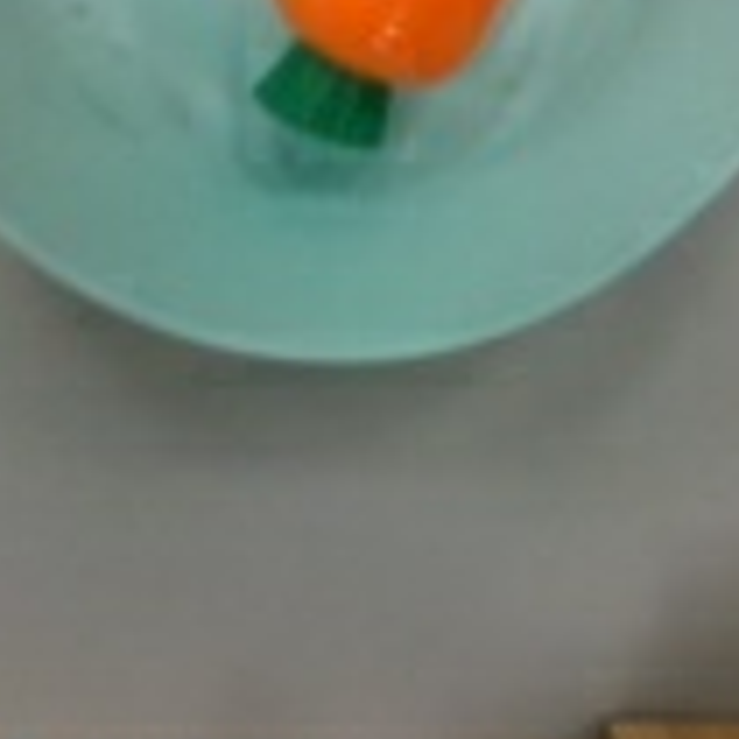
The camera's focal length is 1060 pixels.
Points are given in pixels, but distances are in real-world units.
Going straight from point (x=418, y=418) to point (x=45, y=679) covers 9.3 centimetres.
When point (x=306, y=165) and point (x=573, y=468) are compared by distance to the camera, the closer is point (x=306, y=165).
The range from the camera to point (x=672, y=559) is 22.6 centimetres.
Of point (x=418, y=418) and point (x=376, y=144), the camera is farther from point (x=418, y=418).
Point (x=285, y=327) has a depth from the camera of 15.4 centimetres.
